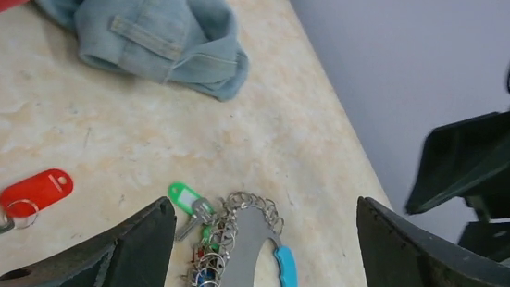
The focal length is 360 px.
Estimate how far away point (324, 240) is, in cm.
48.5
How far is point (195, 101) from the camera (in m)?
0.41
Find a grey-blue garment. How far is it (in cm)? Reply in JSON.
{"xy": [144, 20], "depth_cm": 29.2}
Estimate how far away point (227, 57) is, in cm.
38.9
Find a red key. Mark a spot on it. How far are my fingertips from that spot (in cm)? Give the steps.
Where the fingertips would meet: at (266, 206), depth ~ 14.9 cm
Red key: at (28, 196), depth ~ 22.7 cm
Ahead = object depth - fingertip depth = 22.7 - 14.9 = 7.8 cm
Right of the fingertips ~ -15.0 cm
Down from the fingertips ~ 0.4 cm
Distance = sqrt(ahead**2 + right**2 + down**2) = sqrt(7.8**2 + (-15.0)**2 + 0.4**2) = 16.9 cm
